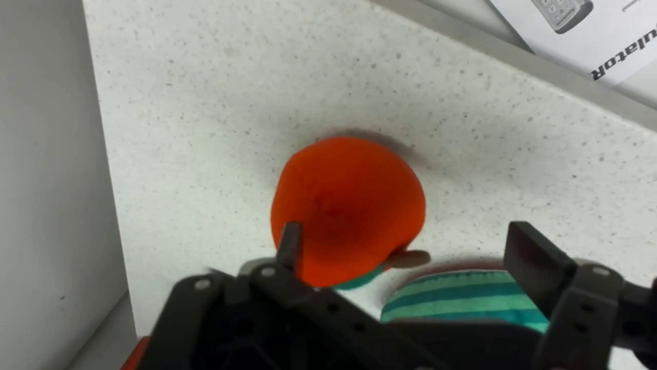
Which is it in the photo: is the striped plush up or down from the orange plush toy? Answer: Down.
Moving the striped plush horizontally to reach the orange plush toy: right or left? Answer: Left.
Is the orange plush toy thinner than 6cm across? Answer: No.
